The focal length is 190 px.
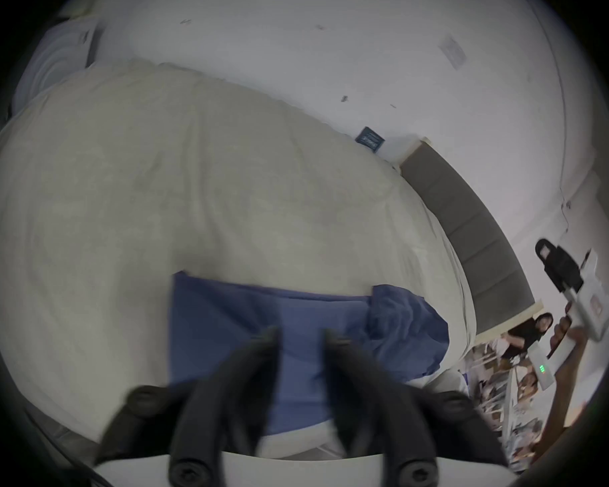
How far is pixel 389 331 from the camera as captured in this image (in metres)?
0.214

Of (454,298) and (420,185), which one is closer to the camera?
(454,298)

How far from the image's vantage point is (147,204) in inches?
6.81

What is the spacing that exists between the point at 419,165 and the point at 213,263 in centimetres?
125.0

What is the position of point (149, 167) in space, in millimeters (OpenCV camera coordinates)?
(-217, -108, 195)

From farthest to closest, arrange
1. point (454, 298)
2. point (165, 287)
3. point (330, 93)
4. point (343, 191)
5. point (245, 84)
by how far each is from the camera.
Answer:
point (330, 93)
point (245, 84)
point (454, 298)
point (343, 191)
point (165, 287)

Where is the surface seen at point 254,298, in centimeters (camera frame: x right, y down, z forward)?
(-5.0, 5.5, 18.1)

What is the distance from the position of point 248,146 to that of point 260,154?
0.030 meters

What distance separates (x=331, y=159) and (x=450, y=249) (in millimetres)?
671

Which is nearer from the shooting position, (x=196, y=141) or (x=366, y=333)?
(x=366, y=333)

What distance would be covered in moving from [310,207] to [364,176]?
37.5cm

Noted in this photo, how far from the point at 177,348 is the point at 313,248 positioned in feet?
0.728

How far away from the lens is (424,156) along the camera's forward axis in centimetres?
96.8

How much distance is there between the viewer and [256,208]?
267mm

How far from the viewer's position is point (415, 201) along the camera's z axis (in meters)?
0.820

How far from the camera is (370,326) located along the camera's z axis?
21.7 centimetres

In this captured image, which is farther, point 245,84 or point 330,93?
point 330,93

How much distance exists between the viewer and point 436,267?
560mm

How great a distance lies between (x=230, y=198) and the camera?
24.9 cm

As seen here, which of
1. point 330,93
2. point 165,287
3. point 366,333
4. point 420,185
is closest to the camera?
point 165,287

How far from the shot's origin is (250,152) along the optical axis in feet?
1.093

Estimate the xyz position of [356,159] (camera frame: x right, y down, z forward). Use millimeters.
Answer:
(210, -338, 702)

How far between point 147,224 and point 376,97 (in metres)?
1.214
